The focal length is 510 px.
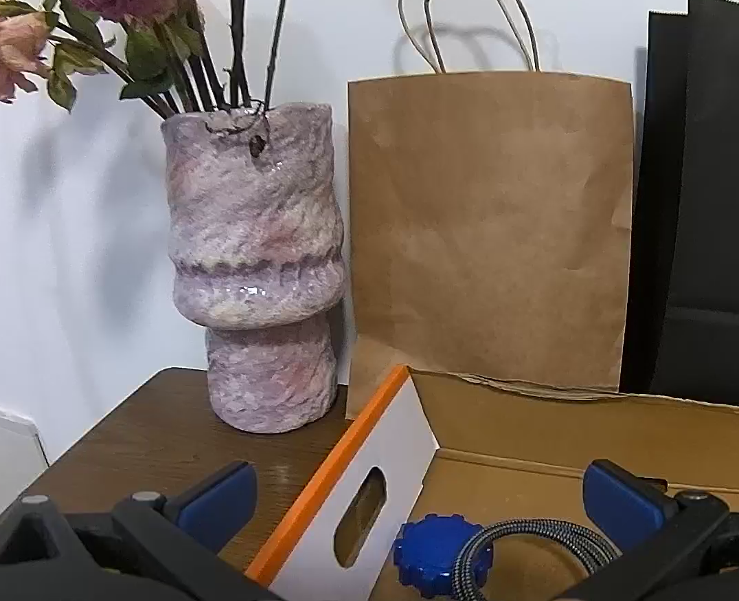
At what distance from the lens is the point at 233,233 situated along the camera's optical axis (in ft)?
1.062

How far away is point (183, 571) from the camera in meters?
0.068

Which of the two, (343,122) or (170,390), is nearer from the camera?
(343,122)

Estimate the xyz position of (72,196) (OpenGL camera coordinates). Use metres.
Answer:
(-0.346, 0.125, -0.515)

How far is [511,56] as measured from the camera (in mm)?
360

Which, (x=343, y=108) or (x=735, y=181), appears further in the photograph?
(x=343, y=108)

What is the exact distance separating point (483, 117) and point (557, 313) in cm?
14.3

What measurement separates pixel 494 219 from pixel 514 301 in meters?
0.058

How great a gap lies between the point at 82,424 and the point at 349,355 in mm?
455

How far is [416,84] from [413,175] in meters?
0.067

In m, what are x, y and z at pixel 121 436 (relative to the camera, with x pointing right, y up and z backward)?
(-0.212, -0.110, -0.386)

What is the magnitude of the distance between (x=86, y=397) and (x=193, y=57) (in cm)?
50.0

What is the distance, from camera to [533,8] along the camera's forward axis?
0.341 meters

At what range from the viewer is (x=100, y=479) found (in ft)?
1.093

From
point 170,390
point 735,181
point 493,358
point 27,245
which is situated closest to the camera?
point 735,181

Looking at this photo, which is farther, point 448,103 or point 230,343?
point 230,343

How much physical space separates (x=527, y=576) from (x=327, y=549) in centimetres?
11.6

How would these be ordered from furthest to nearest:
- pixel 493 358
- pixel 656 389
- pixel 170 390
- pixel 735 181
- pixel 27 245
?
pixel 27 245, pixel 170 390, pixel 493 358, pixel 656 389, pixel 735 181

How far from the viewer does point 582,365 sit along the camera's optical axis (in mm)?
337

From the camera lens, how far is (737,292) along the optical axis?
0.856 feet

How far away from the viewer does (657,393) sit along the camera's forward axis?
0.292m

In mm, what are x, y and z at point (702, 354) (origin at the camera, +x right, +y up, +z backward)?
(212, -32, -277)

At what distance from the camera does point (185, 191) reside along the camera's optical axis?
324mm
